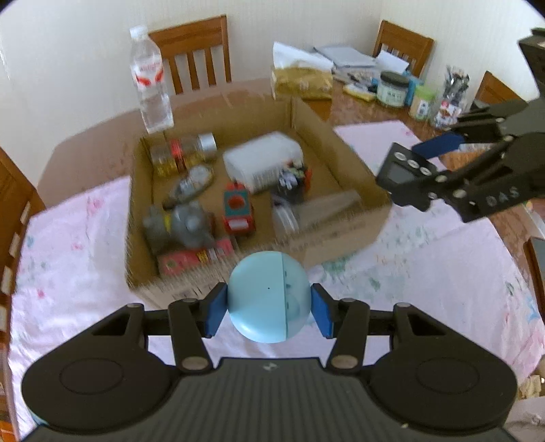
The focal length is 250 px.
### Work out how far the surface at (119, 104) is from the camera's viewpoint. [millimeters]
1003 mm.

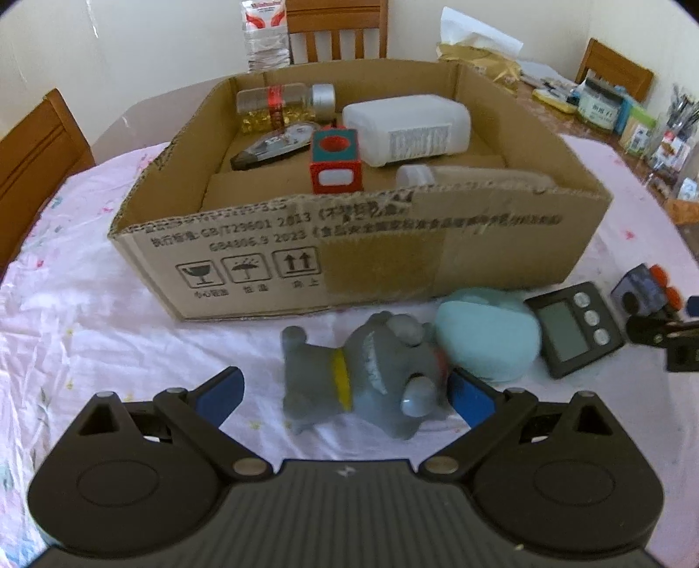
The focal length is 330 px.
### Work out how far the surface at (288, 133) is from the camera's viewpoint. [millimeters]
258 mm.

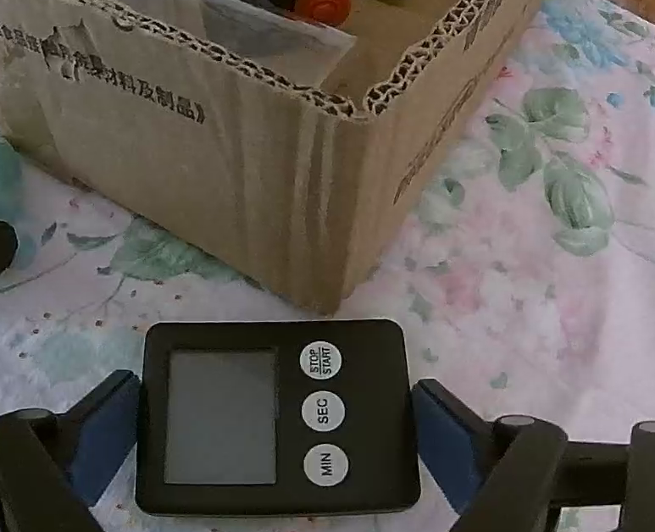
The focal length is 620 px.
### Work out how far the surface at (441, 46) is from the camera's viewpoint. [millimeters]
130 mm.

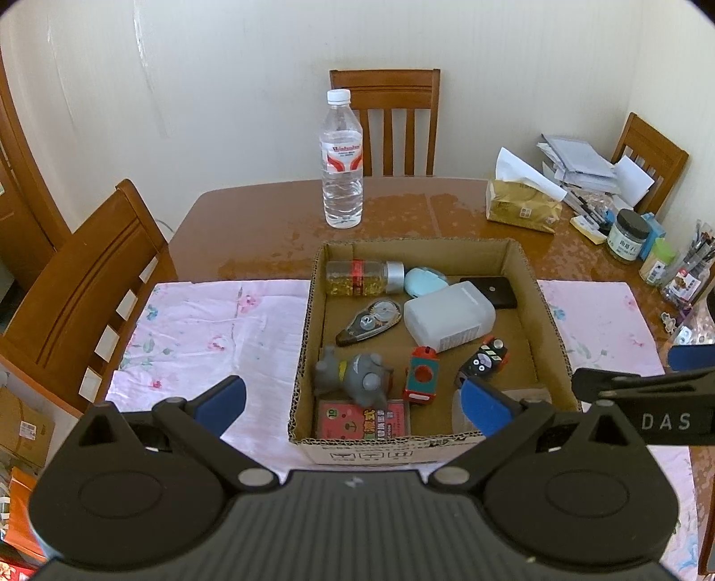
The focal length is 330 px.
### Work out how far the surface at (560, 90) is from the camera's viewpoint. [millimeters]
959 mm.

